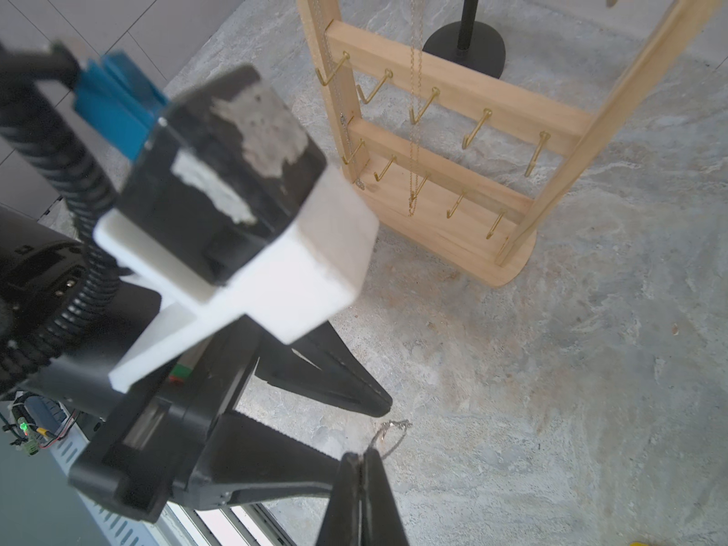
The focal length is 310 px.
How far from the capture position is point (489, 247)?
1.183 ft

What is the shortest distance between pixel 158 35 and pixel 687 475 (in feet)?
3.048

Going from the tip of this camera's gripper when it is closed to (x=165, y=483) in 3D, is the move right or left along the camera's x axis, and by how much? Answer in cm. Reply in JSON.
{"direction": "left", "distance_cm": 6.7}

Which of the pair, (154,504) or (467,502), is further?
(467,502)

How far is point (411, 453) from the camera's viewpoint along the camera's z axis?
31.5 centimetres

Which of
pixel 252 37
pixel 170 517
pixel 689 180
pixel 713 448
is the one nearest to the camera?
pixel 713 448

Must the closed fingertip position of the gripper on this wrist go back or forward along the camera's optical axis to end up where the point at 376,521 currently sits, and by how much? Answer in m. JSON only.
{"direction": "back", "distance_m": 0.029}

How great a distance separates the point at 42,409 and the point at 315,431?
348 millimetres

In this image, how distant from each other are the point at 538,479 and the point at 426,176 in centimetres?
29.9

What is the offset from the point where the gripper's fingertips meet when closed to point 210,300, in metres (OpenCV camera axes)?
(-0.039, -0.049, -0.013)

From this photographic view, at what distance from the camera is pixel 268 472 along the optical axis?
11.5cm

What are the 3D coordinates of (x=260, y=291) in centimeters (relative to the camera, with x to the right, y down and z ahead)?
(-2.6, 0.5, 7.6)

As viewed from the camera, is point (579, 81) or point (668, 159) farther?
point (579, 81)

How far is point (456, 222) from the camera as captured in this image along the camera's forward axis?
1.232 ft

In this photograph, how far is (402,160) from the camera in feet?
1.069

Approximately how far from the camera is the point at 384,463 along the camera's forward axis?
0.315 m

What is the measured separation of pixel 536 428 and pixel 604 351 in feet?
0.347

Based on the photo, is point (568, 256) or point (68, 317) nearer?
point (68, 317)

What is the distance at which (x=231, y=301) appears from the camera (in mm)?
79

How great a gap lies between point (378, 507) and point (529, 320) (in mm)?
327

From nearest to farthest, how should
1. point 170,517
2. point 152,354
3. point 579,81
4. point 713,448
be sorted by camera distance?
point 152,354, point 713,448, point 170,517, point 579,81

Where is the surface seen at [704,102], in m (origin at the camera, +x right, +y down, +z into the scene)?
(0.409, -0.190, 0.389)

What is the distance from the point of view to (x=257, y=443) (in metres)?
0.118

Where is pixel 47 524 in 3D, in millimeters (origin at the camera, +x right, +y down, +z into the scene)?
(-377, 278, 339)

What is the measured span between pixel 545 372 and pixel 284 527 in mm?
316

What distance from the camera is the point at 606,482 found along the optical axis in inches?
11.21

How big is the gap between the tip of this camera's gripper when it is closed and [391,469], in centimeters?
26.2
